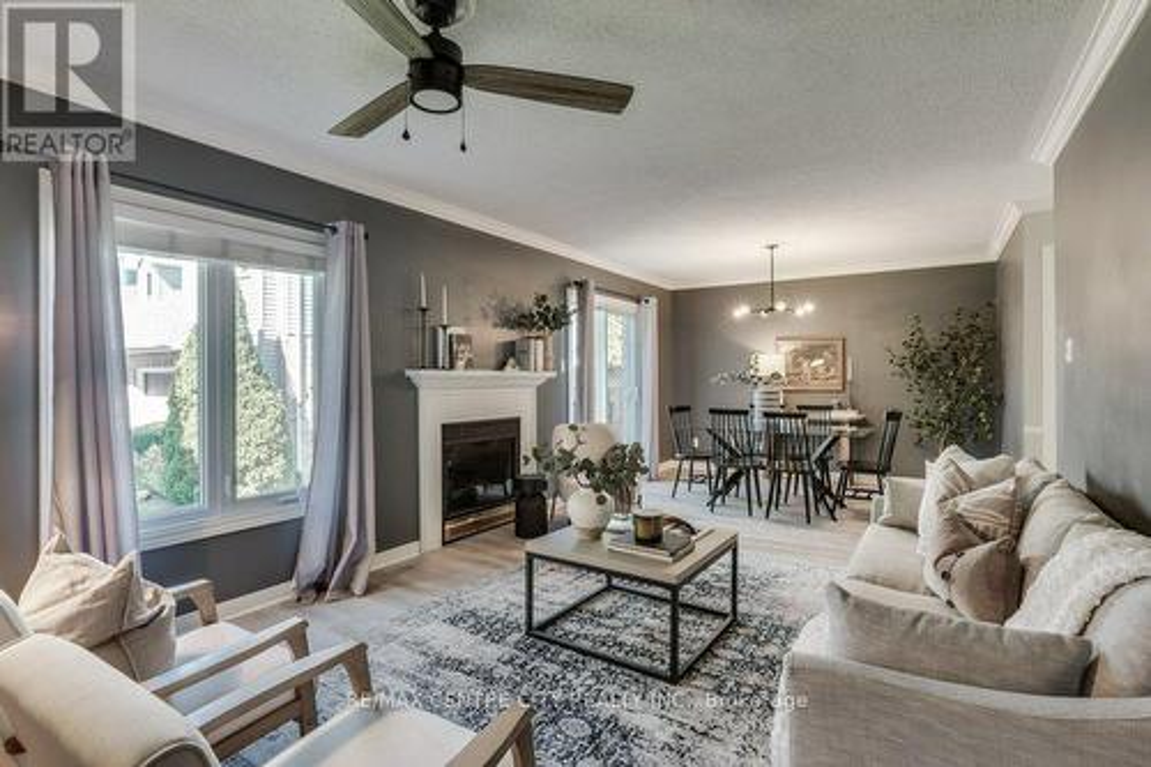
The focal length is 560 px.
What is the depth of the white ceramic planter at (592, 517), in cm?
281.4
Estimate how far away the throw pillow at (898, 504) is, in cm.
307.3
